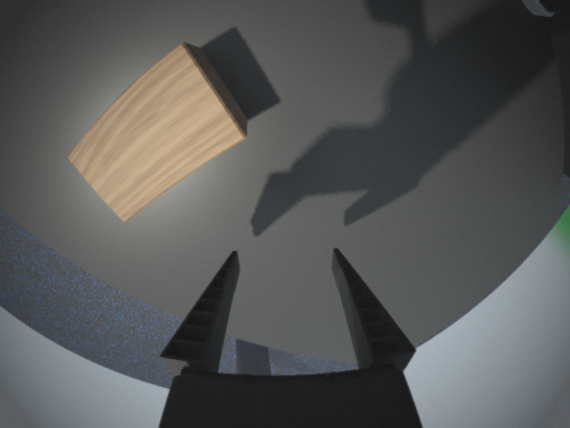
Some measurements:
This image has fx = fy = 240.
farther from lens, pixel (402,133) or the block @ (159,132) = pixel (402,133)
camera-to-pixel (279,70) distance (mm) = 128
pixel (48,89) depth value (mm) = 97
shallower of pixel (315,69) and pixel (70,292) = pixel (315,69)
3D distance between the block @ (159,132) and pixel (315,69) (mm) = 98
pixel (334,244) distance from viewpoint (mm) = 215
pixel (82,297) camera range (mm) = 1572
